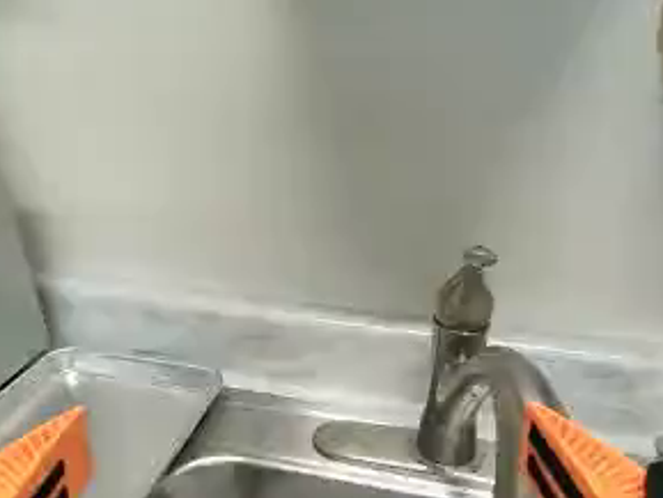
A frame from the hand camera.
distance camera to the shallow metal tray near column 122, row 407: 58.9 cm
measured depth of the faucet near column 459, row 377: 42.4 cm
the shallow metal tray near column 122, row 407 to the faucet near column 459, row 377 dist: 38.0 cm
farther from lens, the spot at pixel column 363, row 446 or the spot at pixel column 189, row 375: The spot at pixel column 189, row 375
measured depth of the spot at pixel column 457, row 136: 52.0 cm
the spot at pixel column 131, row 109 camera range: 57.7 cm
